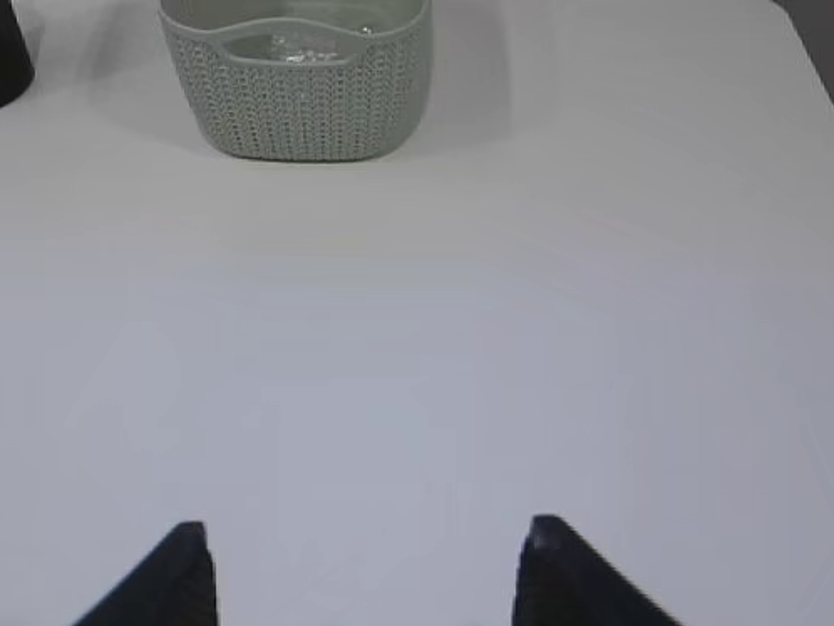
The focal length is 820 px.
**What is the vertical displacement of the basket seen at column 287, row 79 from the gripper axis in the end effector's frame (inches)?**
1.2 up

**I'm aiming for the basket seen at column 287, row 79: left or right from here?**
left

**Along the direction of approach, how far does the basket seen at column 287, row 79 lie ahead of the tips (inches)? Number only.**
14.9

